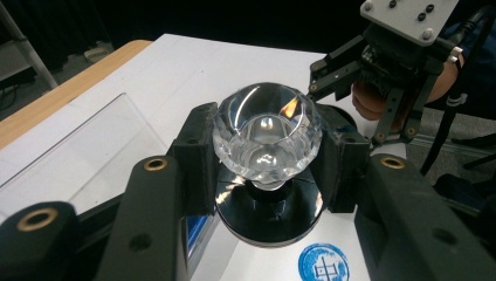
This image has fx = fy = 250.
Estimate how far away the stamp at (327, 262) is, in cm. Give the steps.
Real size ≈ 4.2 cm
Endpoints: (298, 262), (346, 262)
Size in pixels = 346 − 298 = 48 px
Distance = focal length × real size / size in pixels = 250 × 4.2 / 48 = 21.9 cm
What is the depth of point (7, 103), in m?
1.584
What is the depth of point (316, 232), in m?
0.242
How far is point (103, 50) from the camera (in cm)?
212.4
